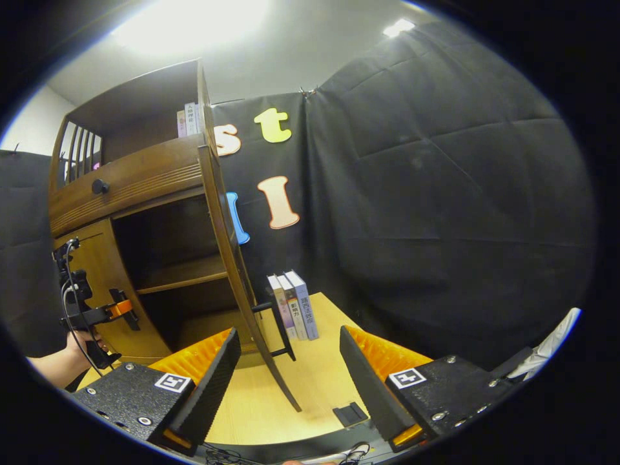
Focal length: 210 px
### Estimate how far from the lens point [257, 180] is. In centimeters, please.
Estimated at 100.0 cm.

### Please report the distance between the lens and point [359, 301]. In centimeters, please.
Somewhere near 96.5 cm.

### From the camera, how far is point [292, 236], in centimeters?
Maybe 108.8 cm.

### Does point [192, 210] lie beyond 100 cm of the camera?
no

